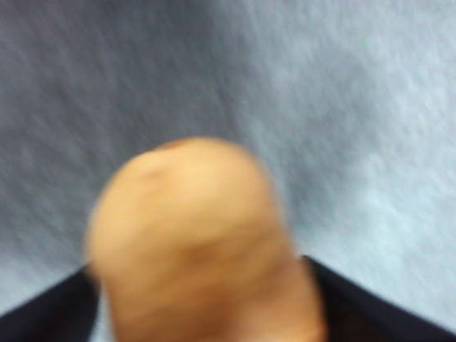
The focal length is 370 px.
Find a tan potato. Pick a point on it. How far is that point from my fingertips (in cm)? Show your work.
Where the fingertips would meet: at (202, 269), depth ≈ 13.3 cm
Tan potato: at (215, 307), depth ≈ 8.3 cm
Ahead = object depth - fingertip depth = 8.3 - 13.3 = -5.0 cm
Right of the fingertips ≈ 0.3 cm
Down from the fingertips ≈ -0.1 cm
Straight-line distance = √(ahead² + right² + down²) = √((-5.0)² + 0.3² + (-0.1)²) = 5.0 cm
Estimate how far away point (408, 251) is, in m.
0.151
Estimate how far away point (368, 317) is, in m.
0.089
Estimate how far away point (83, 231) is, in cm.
13.5
